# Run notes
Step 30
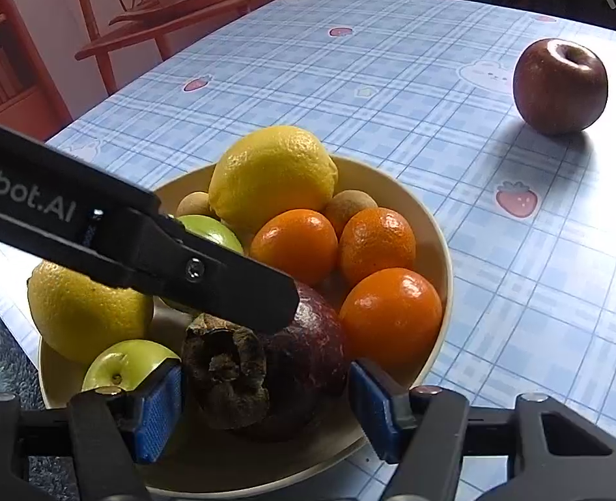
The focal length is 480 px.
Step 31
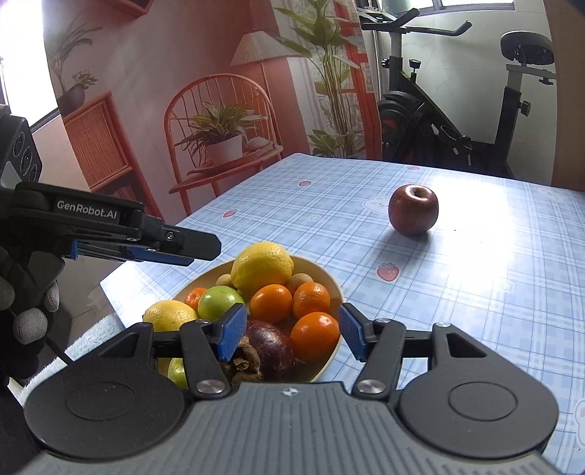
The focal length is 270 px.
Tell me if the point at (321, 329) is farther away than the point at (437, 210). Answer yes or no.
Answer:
no
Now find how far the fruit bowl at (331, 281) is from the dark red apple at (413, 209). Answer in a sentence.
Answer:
Taking depth into account, the dark red apple at (413, 209) and the fruit bowl at (331, 281) are 0.131 metres apart.
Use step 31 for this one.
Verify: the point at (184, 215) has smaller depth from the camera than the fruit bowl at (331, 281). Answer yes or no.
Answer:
no
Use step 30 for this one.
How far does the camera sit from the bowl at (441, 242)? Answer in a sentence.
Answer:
The bowl at (441, 242) sits 0.202 metres from the camera.
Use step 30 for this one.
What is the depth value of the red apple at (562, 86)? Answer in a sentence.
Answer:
The range from the camera to the red apple at (562, 86) is 0.249 metres.
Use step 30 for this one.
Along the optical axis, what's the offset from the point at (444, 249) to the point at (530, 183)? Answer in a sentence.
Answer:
Along the depth axis, the point at (530, 183) lies beyond the point at (444, 249) by 0.059 metres.
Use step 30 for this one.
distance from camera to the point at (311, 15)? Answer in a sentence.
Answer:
The estimated depth of the point at (311, 15) from the camera is 0.526 metres.
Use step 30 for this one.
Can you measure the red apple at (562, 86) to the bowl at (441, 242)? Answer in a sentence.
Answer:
The distance of the red apple at (562, 86) from the bowl at (441, 242) is about 0.141 metres.
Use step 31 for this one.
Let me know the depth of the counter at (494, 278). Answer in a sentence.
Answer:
The camera is separated from the counter at (494, 278) by 0.224 metres.
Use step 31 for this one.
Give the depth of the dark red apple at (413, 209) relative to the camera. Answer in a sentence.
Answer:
The dark red apple at (413, 209) appears at a camera distance of 0.288 metres.
